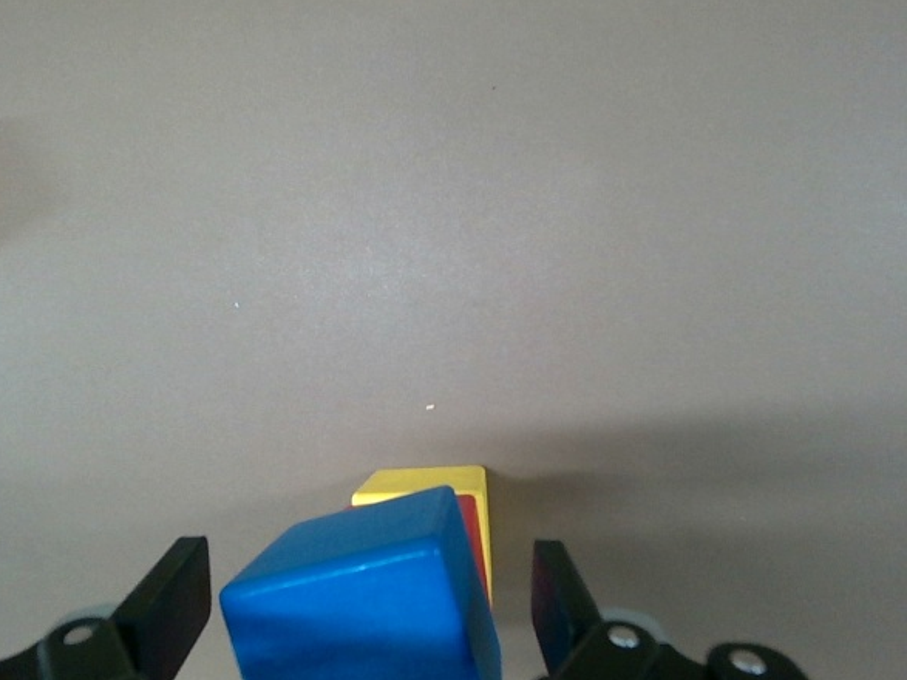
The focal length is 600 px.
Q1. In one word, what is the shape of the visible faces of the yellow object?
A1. Rectangular

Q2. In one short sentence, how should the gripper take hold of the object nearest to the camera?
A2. Close both fingers gently and evenly on its opposite sides.

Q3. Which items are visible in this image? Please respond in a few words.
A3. Blue, red and yellow blocks; black gripper fingers

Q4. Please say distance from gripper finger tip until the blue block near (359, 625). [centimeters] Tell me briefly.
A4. Around 4.1 centimeters, I'd say.

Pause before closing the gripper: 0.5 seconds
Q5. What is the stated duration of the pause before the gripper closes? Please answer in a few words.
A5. 0.5 seconds

